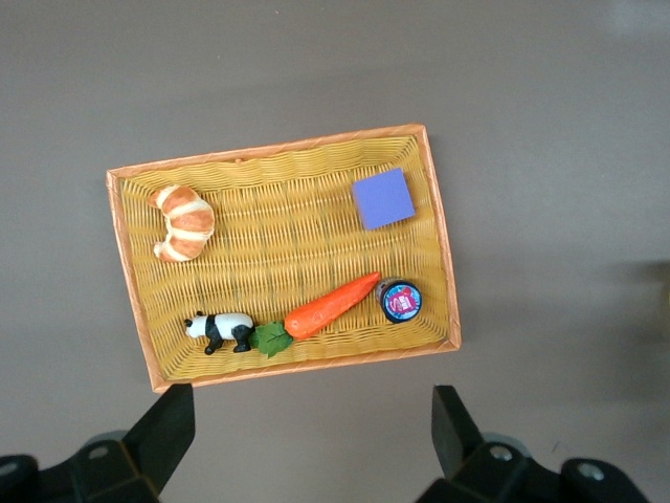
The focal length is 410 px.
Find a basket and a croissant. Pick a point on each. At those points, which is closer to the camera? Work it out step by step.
Basket: pixel (289, 241), depth ≈ 55.5 cm
Croissant: pixel (190, 215), depth ≈ 50.4 cm
Compare the depths: 50.4 < 55.5
Closer to the camera: croissant
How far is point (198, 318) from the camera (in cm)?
53.9
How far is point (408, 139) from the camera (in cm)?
50.0
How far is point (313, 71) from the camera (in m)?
0.546
